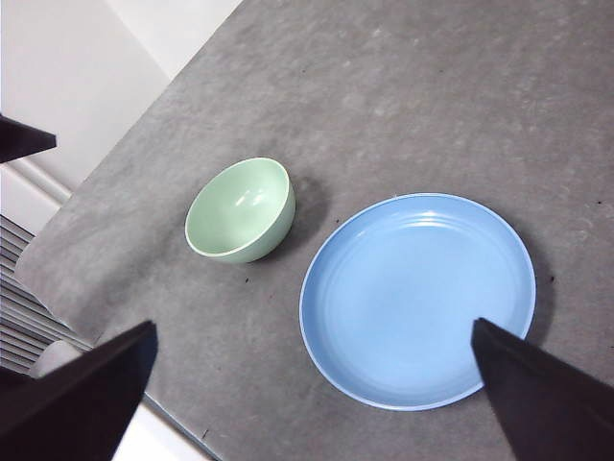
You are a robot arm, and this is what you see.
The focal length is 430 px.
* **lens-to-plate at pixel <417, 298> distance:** 381 millimetres
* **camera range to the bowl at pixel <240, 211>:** 551 millimetres
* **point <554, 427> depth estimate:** 87 millimetres
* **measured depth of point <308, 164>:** 550 millimetres
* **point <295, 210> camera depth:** 512 millimetres
